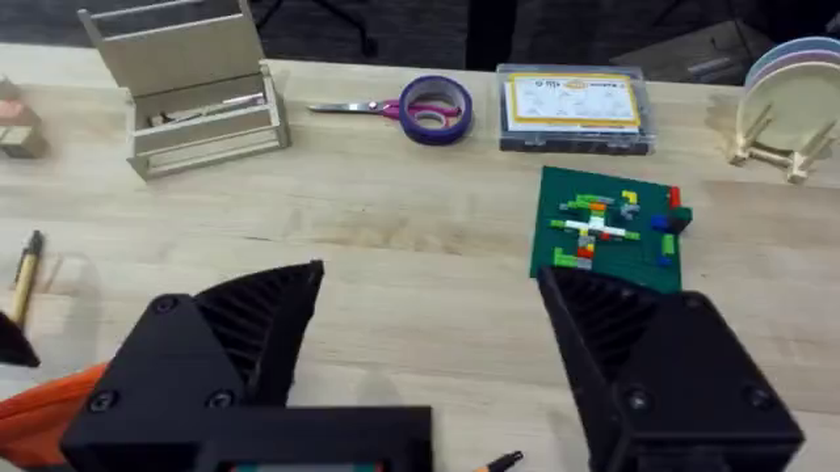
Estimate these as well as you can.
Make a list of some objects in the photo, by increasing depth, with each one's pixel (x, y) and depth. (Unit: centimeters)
1. orange fabric pouch: [33, 422], 38.5 cm
2. toy brick: [667, 240], 52.7 cm
3. green building block baseplate: [599, 223], 53.4 cm
4. toy brick: [658, 223], 54.1 cm
5. round plate: [809, 55], 54.2 cm
6. round plate: [806, 43], 55.4 cm
7. round plate: [803, 97], 56.1 cm
8. small wooden block: [22, 142], 60.4 cm
9. clear plastic case: [610, 87], 63.3 cm
10. small wooden block: [12, 112], 63.4 cm
11. wooden box: [200, 93], 64.5 cm
12. purple tape roll: [448, 89], 65.4 cm
13. pink-handled scissors: [389, 108], 65.6 cm
14. small wooden block: [8, 91], 68.4 cm

